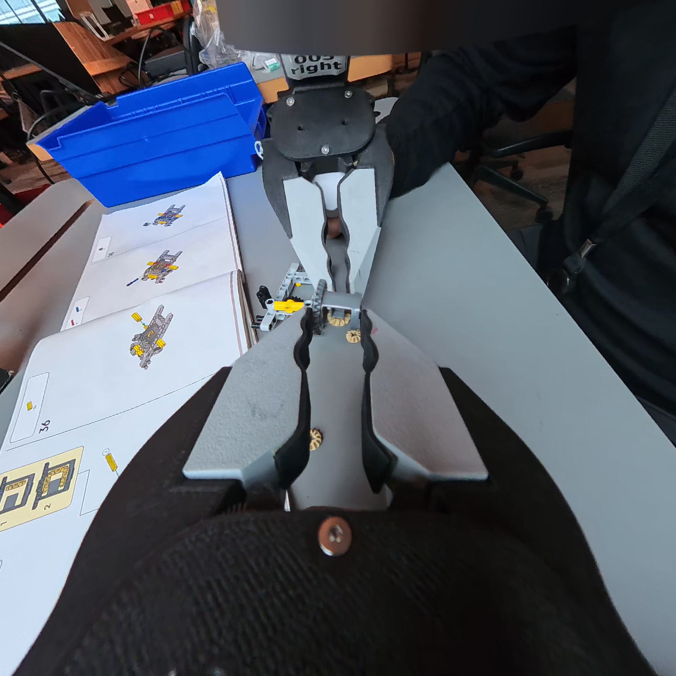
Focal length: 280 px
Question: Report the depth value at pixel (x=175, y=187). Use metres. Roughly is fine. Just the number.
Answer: 0.46

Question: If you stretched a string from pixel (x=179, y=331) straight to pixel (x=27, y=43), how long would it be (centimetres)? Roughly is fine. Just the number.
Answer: 91

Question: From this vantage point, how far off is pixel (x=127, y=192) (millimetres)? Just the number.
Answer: 460

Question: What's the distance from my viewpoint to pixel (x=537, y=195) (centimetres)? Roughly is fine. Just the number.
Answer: 124

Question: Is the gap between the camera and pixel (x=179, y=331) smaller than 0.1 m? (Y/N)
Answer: N

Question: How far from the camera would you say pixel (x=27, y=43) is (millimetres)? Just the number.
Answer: 617

